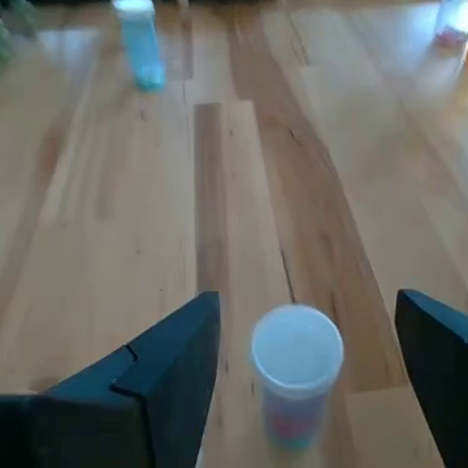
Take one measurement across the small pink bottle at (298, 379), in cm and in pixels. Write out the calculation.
Actual size ≈ 2.2 cm
Endpoints: (256, 379), (337, 379)
Size in the image = 337 - 256 = 81 px
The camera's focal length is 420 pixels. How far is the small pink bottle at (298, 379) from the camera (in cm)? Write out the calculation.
Distance = focal length * actual size / size in the image = 420 * 2.2 / 81 = 11.4 cm
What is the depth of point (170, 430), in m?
0.068
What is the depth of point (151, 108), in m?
0.312
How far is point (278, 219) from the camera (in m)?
0.237
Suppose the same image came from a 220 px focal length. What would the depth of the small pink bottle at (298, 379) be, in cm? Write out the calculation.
Distance = focal length * actual size / size in the image = 220 * 2.2 / 81 = 6.0 cm
